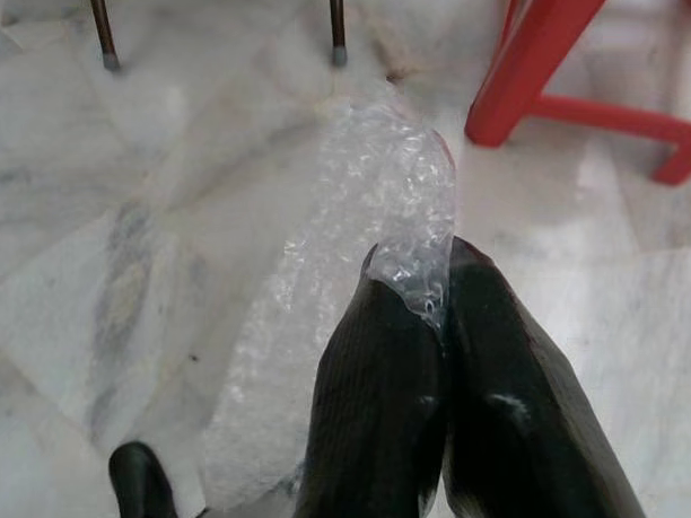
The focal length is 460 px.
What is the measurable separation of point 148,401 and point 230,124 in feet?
1.545

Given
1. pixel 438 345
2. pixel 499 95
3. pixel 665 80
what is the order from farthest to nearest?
1. pixel 665 80
2. pixel 499 95
3. pixel 438 345

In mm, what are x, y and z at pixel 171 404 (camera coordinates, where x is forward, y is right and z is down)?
(677, -258, 215)

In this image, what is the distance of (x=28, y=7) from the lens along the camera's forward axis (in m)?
0.887

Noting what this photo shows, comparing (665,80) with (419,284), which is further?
(665,80)

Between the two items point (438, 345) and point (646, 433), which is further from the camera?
point (646, 433)

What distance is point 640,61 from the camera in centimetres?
79.9

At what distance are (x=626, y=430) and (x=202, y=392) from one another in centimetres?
60.5

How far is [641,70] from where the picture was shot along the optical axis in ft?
2.596

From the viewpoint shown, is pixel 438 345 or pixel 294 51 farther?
pixel 294 51

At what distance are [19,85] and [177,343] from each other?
605mm

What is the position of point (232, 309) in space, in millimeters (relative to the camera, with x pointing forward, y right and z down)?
(697, -173, 77)

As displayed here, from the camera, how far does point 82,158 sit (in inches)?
31.81

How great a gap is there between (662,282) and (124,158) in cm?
89.1

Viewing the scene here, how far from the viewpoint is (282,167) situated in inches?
29.85

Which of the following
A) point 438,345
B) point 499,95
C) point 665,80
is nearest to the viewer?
point 438,345

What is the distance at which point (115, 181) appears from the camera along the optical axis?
2.572 ft

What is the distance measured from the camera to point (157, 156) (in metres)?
0.791

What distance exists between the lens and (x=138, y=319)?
0.711 metres

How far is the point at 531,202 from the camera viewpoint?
71.1 centimetres

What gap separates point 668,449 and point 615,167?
0.420m

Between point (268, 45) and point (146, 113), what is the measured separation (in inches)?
9.95

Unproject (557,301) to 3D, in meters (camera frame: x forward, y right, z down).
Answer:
(0.677, 0.315, 0.064)
